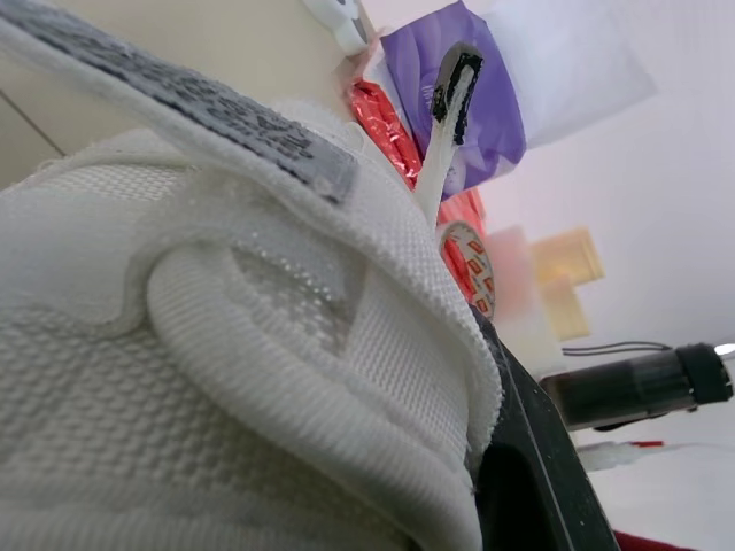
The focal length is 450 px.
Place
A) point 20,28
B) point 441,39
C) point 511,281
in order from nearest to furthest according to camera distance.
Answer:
point 20,28
point 441,39
point 511,281

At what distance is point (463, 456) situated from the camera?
0.058 metres

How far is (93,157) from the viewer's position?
0.205 feet

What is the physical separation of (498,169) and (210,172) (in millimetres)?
298

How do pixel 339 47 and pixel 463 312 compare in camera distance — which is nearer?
pixel 463 312

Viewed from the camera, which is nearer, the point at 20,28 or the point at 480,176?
the point at 20,28

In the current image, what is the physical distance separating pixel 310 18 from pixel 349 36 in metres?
0.039

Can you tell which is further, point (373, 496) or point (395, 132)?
point (395, 132)

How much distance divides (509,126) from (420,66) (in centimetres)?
7.8

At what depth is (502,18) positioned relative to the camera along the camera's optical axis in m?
0.326

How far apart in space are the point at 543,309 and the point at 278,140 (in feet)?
1.206

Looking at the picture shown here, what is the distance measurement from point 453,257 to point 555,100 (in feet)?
0.458

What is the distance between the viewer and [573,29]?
317mm

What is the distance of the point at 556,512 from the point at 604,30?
1.176 ft

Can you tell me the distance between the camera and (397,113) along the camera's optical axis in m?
0.311

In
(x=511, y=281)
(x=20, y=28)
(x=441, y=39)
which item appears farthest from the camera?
(x=511, y=281)

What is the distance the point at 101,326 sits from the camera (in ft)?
0.169

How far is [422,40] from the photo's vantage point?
0.299 metres

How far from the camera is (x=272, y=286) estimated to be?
0.052 m

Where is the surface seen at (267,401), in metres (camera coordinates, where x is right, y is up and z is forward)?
(-0.011, -0.013, 0.048)

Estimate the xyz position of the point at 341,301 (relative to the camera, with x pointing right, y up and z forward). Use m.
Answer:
(-0.003, -0.003, 0.055)

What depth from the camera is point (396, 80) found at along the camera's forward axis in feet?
1.022

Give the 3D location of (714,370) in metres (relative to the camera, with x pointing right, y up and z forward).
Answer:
(0.334, -0.090, 0.428)
